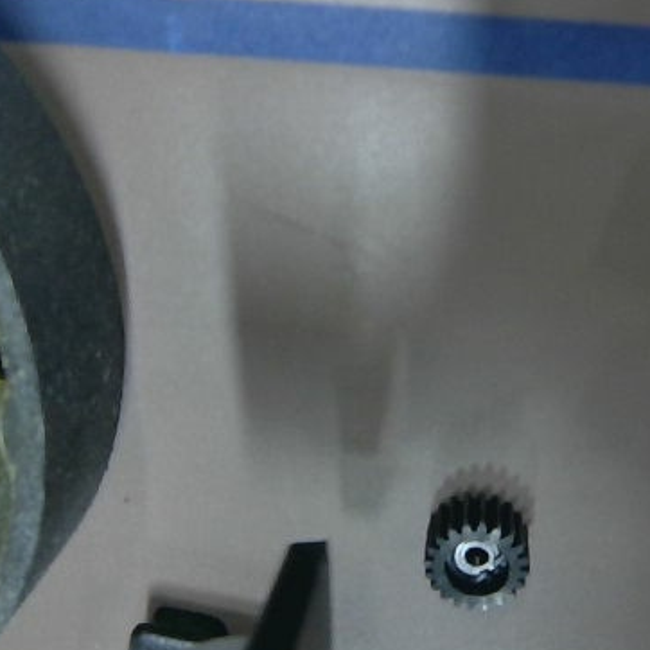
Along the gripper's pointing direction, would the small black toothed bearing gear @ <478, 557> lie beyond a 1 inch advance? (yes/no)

No

